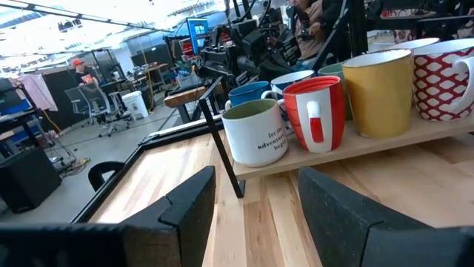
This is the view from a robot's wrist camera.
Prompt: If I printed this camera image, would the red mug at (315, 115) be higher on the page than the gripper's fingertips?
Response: Yes.

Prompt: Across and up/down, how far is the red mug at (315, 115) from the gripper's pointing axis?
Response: Move the gripper 9.3 cm right and 2.9 cm down.

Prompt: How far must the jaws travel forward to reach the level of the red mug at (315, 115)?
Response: 21.7 cm or so.

